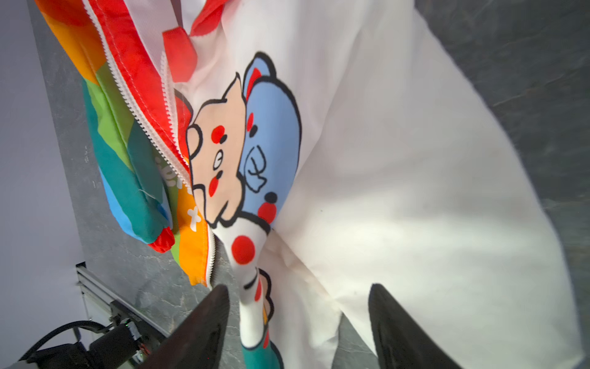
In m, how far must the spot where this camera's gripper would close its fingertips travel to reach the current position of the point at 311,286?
0.092

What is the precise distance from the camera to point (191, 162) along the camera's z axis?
0.147 metres

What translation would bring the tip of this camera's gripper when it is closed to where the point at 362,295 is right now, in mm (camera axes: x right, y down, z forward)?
(52, 36, 69)

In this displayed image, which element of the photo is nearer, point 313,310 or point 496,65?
point 496,65

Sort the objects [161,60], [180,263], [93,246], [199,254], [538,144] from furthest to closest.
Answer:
1. [93,246]
2. [180,263]
3. [199,254]
4. [161,60]
5. [538,144]

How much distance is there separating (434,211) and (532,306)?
0.069 meters

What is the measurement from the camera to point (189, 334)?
6.9cm

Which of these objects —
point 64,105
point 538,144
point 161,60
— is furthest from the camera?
point 64,105

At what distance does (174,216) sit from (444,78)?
26.8 centimetres

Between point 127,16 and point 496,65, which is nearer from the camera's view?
point 496,65

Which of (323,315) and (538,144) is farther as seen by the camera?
(323,315)

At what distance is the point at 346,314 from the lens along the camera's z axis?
6.72 inches

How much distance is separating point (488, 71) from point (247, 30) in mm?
133

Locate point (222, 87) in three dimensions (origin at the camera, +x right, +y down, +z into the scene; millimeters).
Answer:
(-53, -60, 147)

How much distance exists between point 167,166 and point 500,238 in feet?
0.904

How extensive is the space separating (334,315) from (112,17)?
0.291 m

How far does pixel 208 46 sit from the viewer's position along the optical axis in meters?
0.151

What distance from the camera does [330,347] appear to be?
0.599ft

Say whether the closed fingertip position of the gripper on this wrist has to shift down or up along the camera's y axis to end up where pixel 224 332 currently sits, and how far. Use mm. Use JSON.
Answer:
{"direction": "down", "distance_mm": 17}

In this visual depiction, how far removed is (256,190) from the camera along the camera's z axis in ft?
0.300

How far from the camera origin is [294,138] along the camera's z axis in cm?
9.8

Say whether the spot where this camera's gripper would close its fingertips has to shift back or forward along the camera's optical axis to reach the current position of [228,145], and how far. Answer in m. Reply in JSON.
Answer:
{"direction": "forward", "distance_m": 0.032}

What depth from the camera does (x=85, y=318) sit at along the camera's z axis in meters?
0.596

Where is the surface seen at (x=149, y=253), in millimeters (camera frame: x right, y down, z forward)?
(-248, 119, 346)

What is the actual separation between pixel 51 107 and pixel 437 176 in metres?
0.729

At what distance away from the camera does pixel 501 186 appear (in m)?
0.118

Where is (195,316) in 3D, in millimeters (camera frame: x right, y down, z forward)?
(-37, 47, 75)
